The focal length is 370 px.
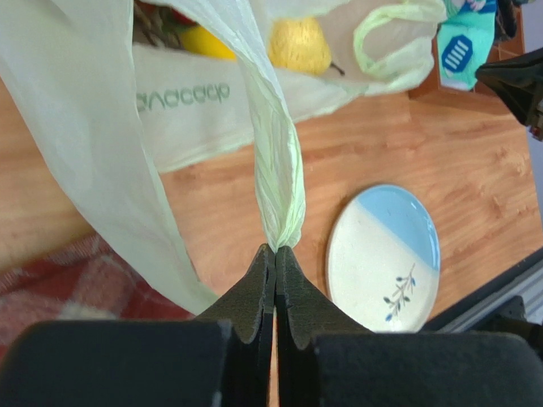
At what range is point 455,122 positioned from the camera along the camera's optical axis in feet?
1.927

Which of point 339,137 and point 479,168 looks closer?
point 339,137

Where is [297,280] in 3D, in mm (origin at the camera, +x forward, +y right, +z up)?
(107, 8, -22)

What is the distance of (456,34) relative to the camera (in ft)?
1.674

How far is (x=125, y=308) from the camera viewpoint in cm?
29.2

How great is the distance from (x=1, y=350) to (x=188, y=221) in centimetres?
16.9

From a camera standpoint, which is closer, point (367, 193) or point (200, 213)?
point (200, 213)

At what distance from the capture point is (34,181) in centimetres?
29.2

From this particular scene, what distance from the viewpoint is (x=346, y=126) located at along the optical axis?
18.31 inches

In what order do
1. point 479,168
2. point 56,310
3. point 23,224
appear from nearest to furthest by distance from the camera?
point 56,310 < point 23,224 < point 479,168

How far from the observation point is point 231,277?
0.373m

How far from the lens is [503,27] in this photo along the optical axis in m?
0.559

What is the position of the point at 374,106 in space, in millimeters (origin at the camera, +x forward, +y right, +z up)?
(494, 140, 131)

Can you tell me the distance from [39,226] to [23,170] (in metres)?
0.045

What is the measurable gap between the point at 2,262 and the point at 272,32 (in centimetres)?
29.9

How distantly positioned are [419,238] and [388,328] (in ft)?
0.439

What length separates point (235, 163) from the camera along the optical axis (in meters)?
0.383
